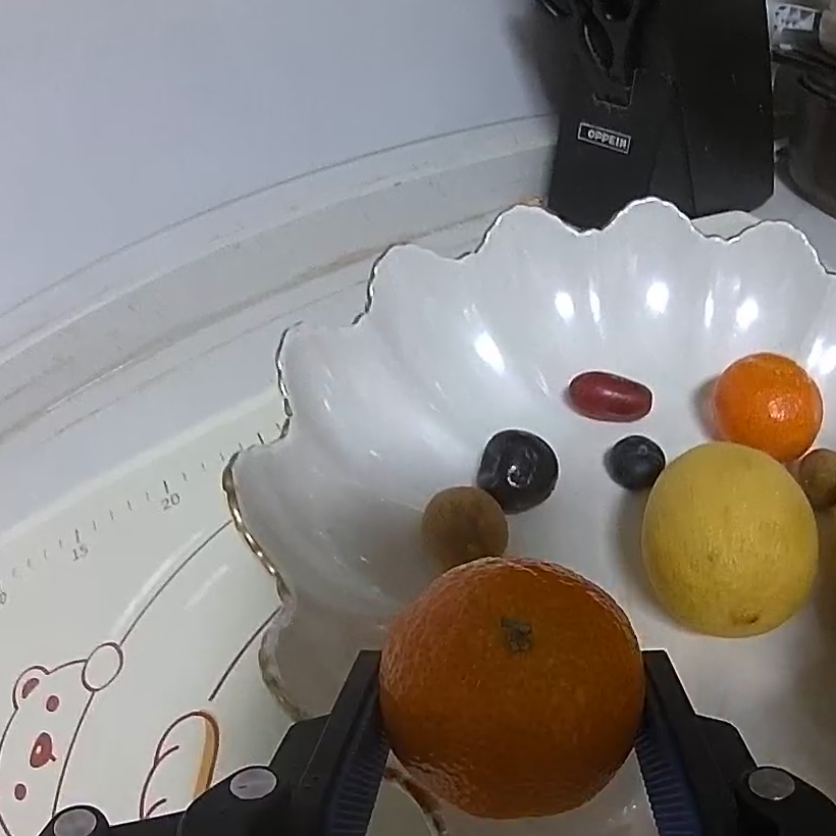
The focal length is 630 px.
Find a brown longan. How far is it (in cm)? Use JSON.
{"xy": [465, 525], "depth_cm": 19.6}
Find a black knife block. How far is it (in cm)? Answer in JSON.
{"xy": [662, 59], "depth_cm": 27.8}
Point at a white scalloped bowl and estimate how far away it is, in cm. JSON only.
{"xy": [621, 294], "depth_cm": 26.5}
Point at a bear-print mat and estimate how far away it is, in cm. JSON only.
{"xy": [111, 732], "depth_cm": 17.7}
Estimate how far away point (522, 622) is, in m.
0.096
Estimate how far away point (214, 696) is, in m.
0.188
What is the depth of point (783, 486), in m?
0.164
